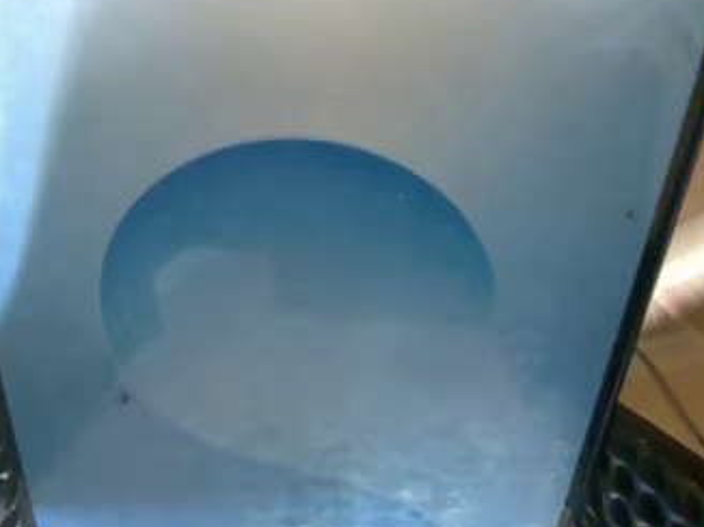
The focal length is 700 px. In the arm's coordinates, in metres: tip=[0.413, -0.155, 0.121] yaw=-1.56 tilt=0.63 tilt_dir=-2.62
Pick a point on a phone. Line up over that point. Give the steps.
Phone: pixel (316, 50)
Where the gripper would land: (302, 433)
Offset right in the image ≈ 0.008 m
Offset up in the image ≈ 0.052 m
Image right, in the arm's axes = (cos(yaw), sin(yaw)) = (cos(-1.56), sin(-1.56)) = (0.011, -1.000)
Image up, in the arm's axes = (-sin(yaw), cos(yaw)) = (1.000, 0.011)
Move = offset right · image right + offset up · image up = 0.008 · (0.011, -1.000) + 0.052 · (1.000, 0.011) = (0.052, -0.007) m
Target = tip + move = (0.413, -0.155) + (0.052, -0.007) = (0.465, -0.162) m
Distance to move = √(0.052² + (-0.007)²) = 0.052 m
Lined up before moving (within 0.02 m)? 0.052 ≥ 0.02, so no
